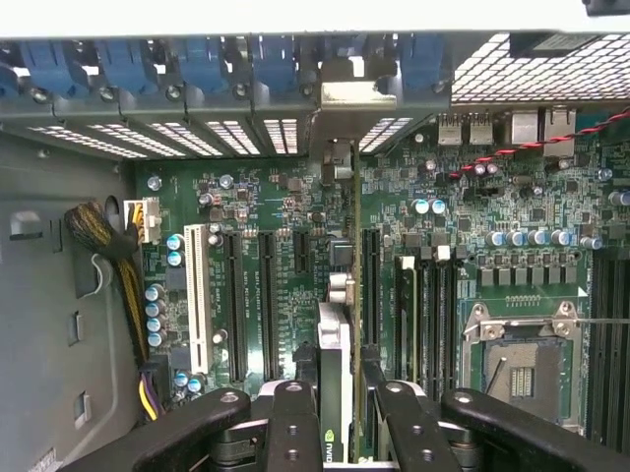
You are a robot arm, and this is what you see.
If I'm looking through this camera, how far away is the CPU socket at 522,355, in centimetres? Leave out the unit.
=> 24.0
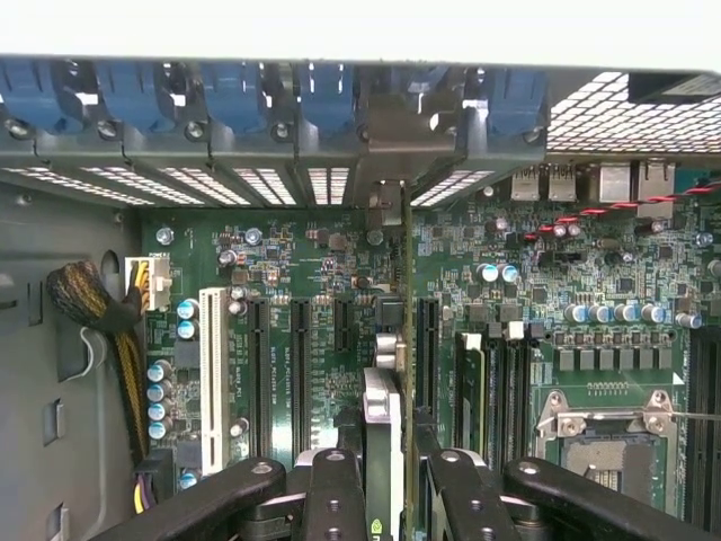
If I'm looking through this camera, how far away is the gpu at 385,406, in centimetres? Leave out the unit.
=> 13.7
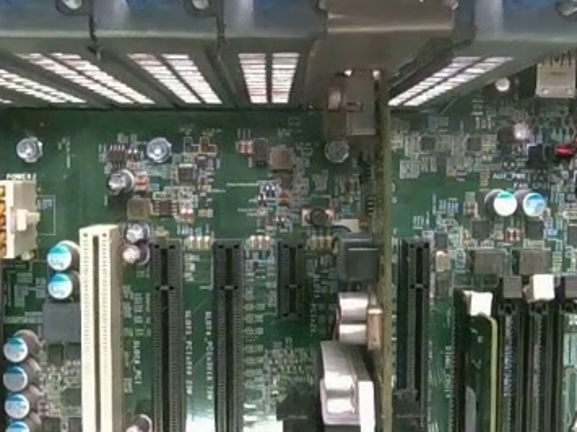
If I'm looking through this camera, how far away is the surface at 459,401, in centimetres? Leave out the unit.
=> 21.8
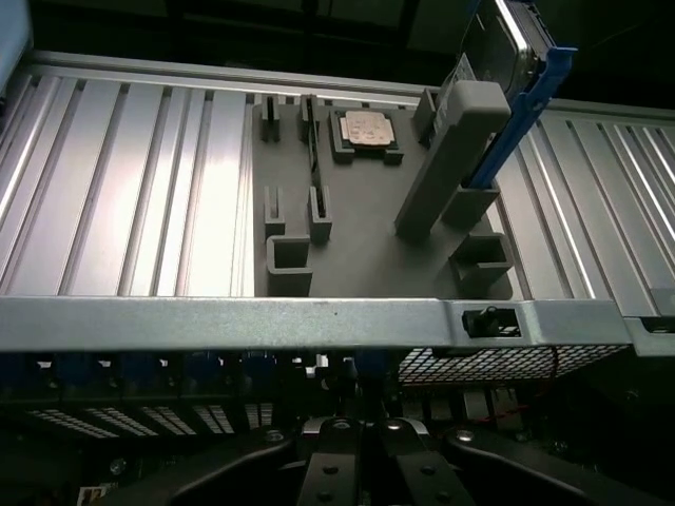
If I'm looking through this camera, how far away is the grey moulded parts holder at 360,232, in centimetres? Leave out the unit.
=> 35.2
